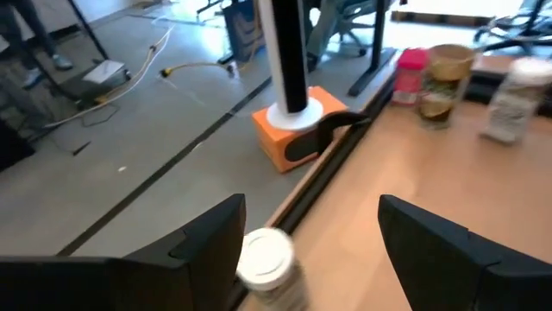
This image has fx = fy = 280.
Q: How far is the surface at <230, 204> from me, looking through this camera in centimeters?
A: 9.4 centimeters.
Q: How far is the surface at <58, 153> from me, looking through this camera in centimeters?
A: 206.6 centimeters.
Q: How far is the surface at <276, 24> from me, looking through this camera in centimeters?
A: 110.6 centimeters.
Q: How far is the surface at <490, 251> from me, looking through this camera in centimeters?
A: 6.2 centimeters.
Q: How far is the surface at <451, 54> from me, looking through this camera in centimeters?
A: 37.4 centimeters.
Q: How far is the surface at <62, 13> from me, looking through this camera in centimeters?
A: 317.5 centimeters.
